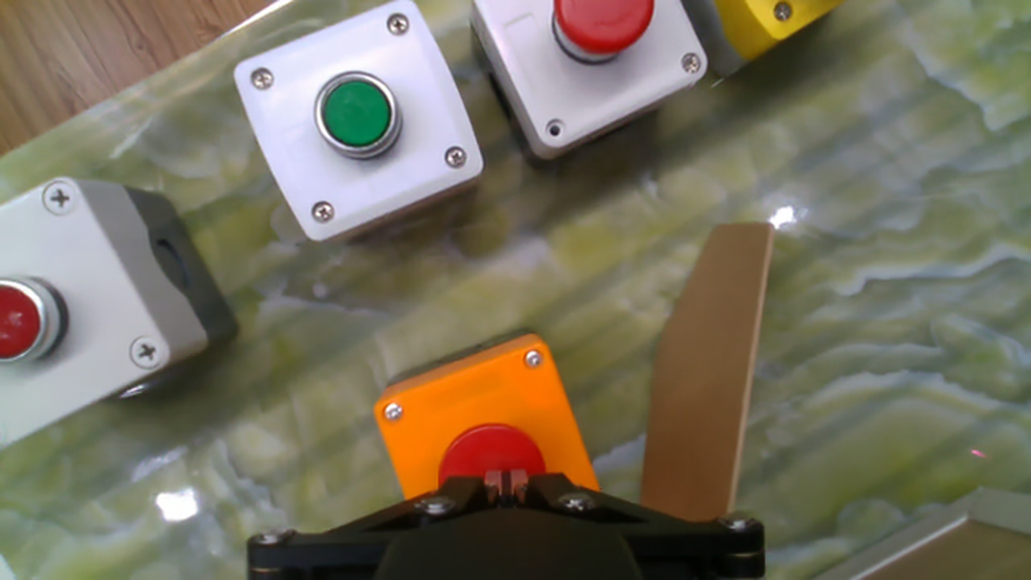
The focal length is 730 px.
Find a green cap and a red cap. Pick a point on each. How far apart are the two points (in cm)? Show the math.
Green cap: pixel (356, 110), depth ~ 25.2 cm
Red cap: pixel (492, 448), depth ~ 26.2 cm
Offset across the image ~ 12.8 cm
Depth offset = 26.2 - 25.2 = 1.0 cm
Total distance = sqrt(offset across the image**2 + depth offset**2) = sqrt(12.8**2 + 1.0**2) = 12.8 cm
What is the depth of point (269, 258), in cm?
33.6
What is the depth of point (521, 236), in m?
0.344
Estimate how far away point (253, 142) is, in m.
0.333
